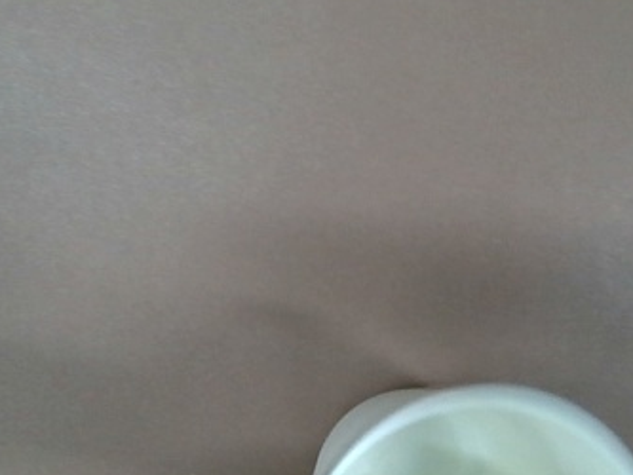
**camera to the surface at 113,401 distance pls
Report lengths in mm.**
roughly 225 millimetres

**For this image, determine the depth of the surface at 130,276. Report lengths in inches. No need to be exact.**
roughly 9 inches

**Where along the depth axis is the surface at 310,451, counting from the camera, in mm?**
roughly 225 millimetres

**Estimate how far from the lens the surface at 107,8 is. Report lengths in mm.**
roughly 219 millimetres

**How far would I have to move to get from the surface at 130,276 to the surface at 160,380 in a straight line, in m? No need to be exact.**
roughly 0.03 metres

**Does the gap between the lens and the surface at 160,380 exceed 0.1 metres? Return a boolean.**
true

